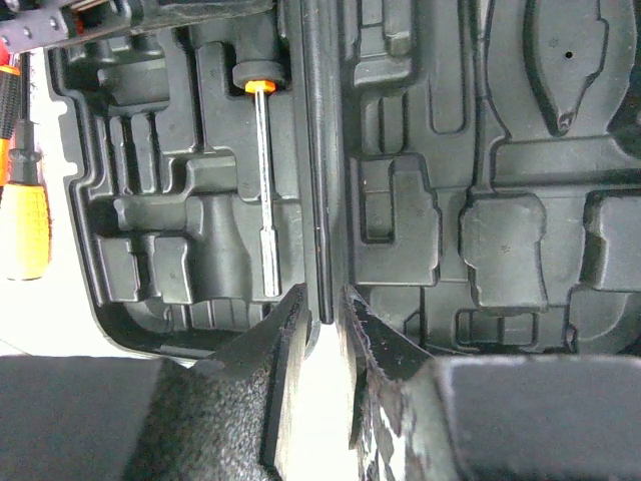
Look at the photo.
Operator: Is the screwdriver at (258, 89) at a distance of less than 7 centimeters from the tips of the gripper fingers? Answer yes or no.
Robot: No.
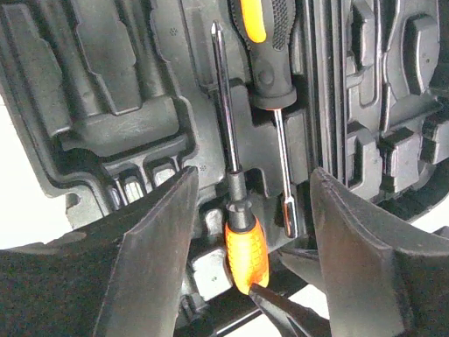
Operator: Is the screwdriver at (246, 244) at a distance of less than 3 centimeters from the tips of the gripper fingers? Answer yes or no.
Robot: No.
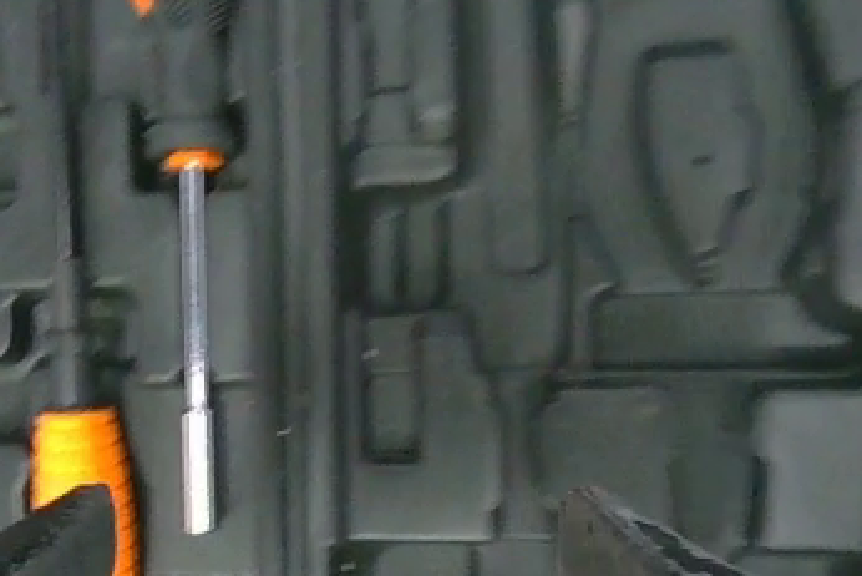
Operator: Is the case at (564, 208) at a distance of less than 22 centimeters from the tips of the gripper fingers? Answer yes or no.
Robot: Yes.
